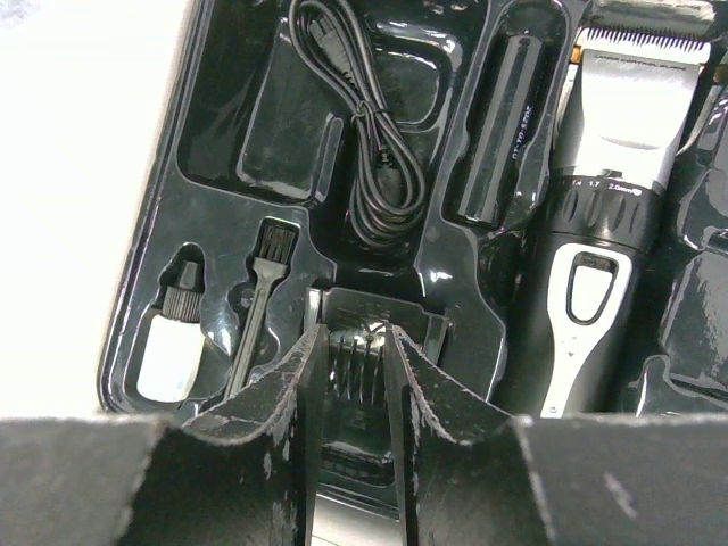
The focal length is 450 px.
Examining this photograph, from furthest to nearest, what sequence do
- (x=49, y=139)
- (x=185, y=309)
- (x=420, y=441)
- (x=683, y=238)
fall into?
(x=49, y=139), (x=185, y=309), (x=683, y=238), (x=420, y=441)

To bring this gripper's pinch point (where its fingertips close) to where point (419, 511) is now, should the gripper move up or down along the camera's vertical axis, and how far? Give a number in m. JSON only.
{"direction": "down", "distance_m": 0.020}

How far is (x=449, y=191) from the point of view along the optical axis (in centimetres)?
15.3

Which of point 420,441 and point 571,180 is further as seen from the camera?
point 571,180

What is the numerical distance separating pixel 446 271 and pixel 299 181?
84 millimetres

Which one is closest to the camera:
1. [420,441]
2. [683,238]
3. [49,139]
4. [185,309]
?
[420,441]

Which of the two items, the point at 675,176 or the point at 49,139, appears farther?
the point at 49,139

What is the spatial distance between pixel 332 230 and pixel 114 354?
9.5 centimetres

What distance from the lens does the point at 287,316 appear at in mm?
159

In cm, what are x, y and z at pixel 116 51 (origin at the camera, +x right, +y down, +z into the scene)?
(-12.9, -11.7, 23.1)

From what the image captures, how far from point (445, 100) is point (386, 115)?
27 millimetres

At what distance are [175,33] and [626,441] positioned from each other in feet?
0.614

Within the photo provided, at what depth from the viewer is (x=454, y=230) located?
15.1cm

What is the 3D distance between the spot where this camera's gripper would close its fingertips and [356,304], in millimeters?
12

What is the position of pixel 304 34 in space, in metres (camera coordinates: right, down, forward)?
(-0.024, -0.101, 0.186)

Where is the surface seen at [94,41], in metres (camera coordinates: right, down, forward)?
(-0.142, -0.124, 0.234)

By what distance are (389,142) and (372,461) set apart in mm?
120

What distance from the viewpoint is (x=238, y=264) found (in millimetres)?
162

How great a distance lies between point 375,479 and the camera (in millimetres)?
152

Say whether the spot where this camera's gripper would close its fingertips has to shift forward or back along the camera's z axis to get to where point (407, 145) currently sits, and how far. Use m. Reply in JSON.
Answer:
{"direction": "forward", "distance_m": 0.030}

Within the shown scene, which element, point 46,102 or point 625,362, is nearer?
point 625,362

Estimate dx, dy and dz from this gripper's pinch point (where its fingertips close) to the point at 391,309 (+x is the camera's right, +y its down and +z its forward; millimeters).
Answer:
(12, -8, 4)

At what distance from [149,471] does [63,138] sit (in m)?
0.263

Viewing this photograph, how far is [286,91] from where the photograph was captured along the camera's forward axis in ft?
0.661

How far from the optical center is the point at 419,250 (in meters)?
0.153

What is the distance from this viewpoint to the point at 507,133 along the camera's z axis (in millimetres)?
149

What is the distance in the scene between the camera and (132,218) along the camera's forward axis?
165 millimetres
